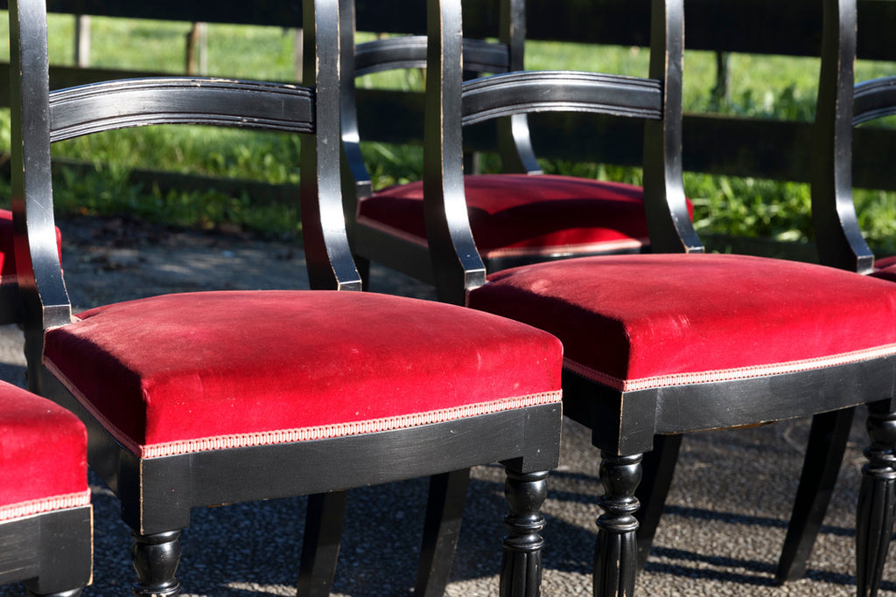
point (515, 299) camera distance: 1.94 metres
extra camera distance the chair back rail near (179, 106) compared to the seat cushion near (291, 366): 0.34 metres
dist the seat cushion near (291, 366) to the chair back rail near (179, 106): 0.48 metres
